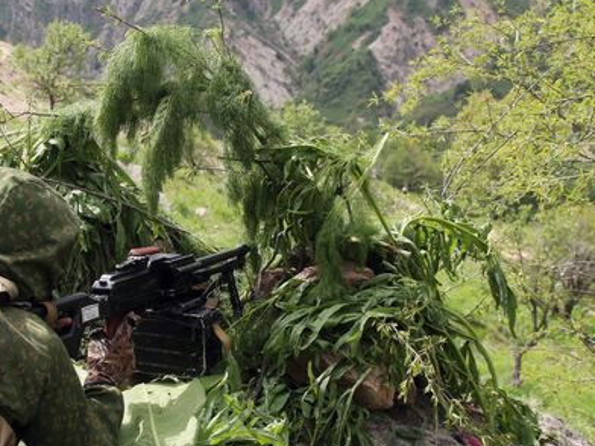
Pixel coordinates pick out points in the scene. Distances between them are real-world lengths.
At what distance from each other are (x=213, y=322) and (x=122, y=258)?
3.34ft

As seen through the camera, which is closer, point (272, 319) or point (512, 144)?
point (272, 319)

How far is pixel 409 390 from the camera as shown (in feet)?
12.9

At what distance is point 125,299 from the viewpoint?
12.0 feet

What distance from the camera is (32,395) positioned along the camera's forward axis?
8.78 ft

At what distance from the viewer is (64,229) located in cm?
296

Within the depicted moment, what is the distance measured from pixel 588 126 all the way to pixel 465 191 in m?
1.30

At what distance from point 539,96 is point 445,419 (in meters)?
4.89

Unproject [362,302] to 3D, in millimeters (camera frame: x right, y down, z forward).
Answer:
(336, 425, 3986)

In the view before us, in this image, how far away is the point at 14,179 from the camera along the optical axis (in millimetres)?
2853

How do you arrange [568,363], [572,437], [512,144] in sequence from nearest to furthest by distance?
[572,437]
[512,144]
[568,363]

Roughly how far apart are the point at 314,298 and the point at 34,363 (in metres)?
1.81

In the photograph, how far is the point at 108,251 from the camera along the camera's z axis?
4749 millimetres

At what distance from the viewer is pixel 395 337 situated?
12.3 feet

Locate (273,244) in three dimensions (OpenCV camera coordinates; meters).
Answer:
(-0.16, 0.14, 4.63)

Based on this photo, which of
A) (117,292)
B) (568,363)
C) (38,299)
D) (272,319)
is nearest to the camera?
(38,299)

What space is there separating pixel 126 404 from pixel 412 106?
5.23 m

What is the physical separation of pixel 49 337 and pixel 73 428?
0.37 m

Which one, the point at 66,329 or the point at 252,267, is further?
the point at 252,267

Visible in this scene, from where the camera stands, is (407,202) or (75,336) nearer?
(75,336)

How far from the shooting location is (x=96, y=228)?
4.66 metres

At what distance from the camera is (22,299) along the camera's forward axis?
2.94 meters

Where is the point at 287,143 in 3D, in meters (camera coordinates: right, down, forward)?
(-0.06, -0.48, 4.35)
